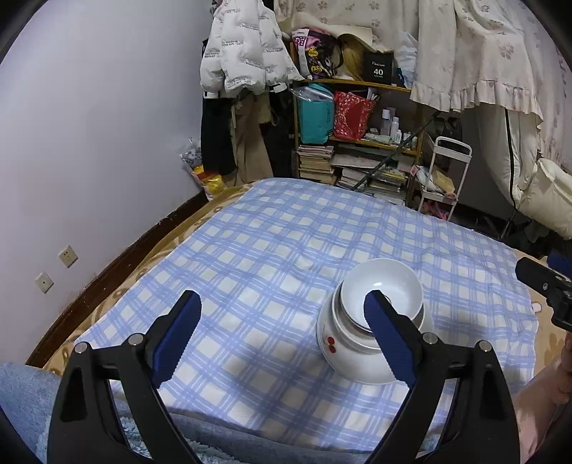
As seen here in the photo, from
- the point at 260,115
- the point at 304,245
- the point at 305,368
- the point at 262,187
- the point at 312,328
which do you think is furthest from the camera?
the point at 260,115

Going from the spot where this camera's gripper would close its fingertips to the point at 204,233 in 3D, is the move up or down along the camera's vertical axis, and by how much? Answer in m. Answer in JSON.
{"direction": "up", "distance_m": 0.032}

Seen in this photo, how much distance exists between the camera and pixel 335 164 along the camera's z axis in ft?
3.84

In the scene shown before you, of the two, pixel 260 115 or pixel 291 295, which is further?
pixel 260 115

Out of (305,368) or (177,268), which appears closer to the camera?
(305,368)

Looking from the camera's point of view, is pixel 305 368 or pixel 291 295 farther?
pixel 291 295

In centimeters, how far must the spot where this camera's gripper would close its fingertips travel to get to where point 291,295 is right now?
25.2

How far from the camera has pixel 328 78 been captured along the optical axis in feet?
3.01

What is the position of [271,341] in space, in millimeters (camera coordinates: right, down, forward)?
(-18, 167, 307)

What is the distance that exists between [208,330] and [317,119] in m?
1.04

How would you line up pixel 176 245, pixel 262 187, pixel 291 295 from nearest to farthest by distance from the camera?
pixel 291 295 → pixel 176 245 → pixel 262 187

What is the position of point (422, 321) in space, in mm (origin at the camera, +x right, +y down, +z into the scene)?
(186, 118, 234)

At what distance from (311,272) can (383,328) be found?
12.67 inches

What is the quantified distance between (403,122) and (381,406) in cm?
131.2

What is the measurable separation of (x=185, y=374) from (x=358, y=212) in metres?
0.52

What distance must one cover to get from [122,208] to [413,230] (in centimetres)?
126.2

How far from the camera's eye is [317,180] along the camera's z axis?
49.94 inches

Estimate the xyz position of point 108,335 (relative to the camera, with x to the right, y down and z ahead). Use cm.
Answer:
(-34.1, 20.3, 29.6)

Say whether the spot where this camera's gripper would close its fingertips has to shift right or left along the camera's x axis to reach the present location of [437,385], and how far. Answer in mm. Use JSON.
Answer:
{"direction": "right", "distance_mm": 47}

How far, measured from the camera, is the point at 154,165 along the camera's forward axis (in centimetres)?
103.7

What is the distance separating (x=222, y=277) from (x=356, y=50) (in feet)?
3.77

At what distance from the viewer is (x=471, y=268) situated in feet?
1.18

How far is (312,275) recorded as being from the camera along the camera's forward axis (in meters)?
0.40

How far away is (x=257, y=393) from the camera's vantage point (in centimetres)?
24.1

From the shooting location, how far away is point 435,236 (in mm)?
453

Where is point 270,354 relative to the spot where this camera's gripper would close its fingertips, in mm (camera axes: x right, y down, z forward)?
(-18, 146, 159)

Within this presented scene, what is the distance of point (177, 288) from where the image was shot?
38.1cm
